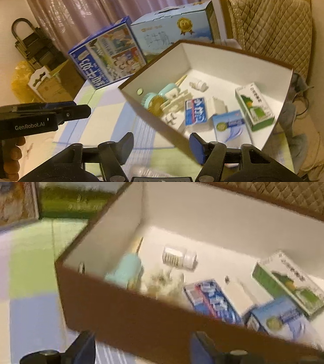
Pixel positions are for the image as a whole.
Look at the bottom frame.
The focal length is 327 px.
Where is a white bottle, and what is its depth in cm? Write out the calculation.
Pixel: (179, 256)
Edges: (162, 255), (197, 263)
Span in the image = sqrt((197 - 162)**2 + (263 - 255)**2) = 36 px
Real span ~ 5.3 cm
Distance from the camera = focal length * real span / span in the image = 327 * 5.3 / 36 = 48.1 cm
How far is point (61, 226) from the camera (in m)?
0.542
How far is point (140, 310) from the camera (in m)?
0.308
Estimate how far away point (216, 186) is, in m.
0.459
